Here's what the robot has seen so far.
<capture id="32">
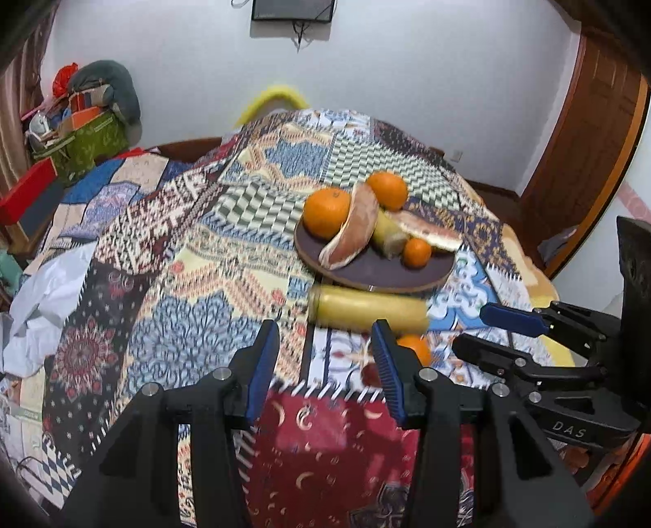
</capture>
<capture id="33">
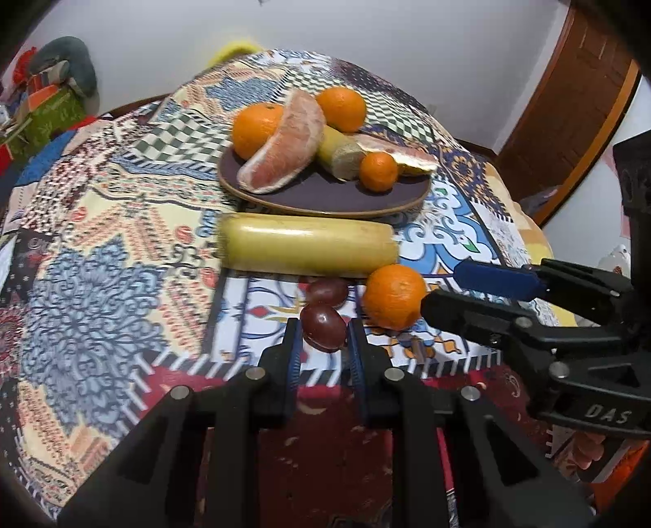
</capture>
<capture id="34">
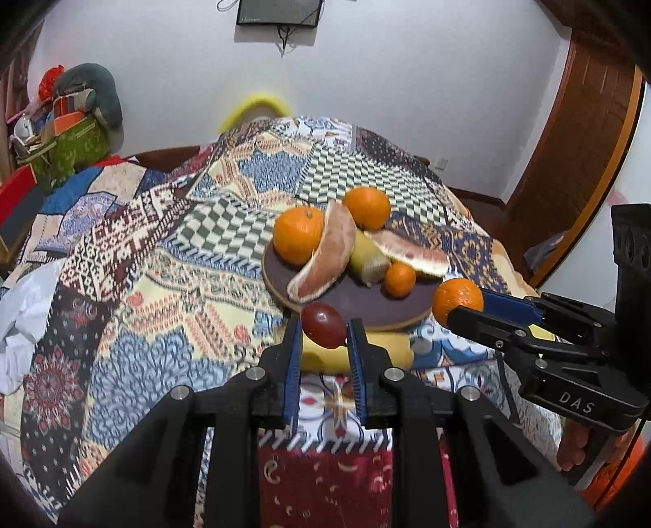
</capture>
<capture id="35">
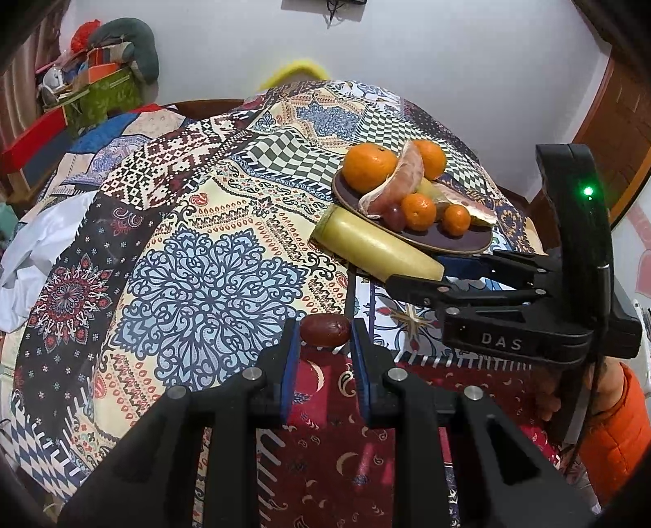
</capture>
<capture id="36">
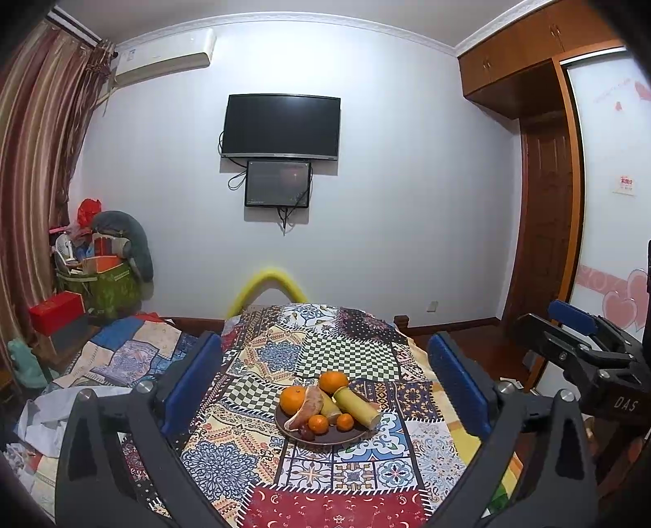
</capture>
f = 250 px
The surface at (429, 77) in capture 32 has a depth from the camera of 43.0 inches.
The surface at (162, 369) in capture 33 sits 3.9 inches from the camera.
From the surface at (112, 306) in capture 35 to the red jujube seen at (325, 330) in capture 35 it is 6.6 inches.
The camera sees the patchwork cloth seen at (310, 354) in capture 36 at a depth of 26.0 inches.
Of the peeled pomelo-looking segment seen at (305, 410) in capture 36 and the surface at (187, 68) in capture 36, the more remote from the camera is the surface at (187, 68) in capture 36.
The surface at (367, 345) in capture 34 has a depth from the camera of 3.8 inches.
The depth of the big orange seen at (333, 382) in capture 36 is 18.9 inches.
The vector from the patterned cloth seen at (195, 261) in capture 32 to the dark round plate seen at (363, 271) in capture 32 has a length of 6.9 inches.
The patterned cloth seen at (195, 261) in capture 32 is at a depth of 9.2 inches.
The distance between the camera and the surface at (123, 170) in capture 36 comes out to 50.7 inches.
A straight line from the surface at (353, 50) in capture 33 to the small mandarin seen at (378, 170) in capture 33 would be 54.1 inches long.
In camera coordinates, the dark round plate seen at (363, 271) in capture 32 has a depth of 10.3 inches.
